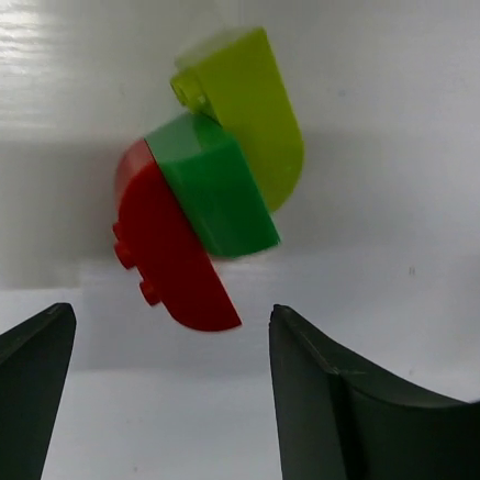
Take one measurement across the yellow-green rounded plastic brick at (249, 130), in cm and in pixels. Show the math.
Real span ≈ 5.6 cm
Edges: (209, 39), (283, 204)
Span in the image = sqrt((283 - 209)^2 + (204 - 39)^2) = 181 px
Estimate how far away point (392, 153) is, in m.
0.16
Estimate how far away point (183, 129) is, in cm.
12.4
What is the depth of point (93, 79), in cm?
13.1
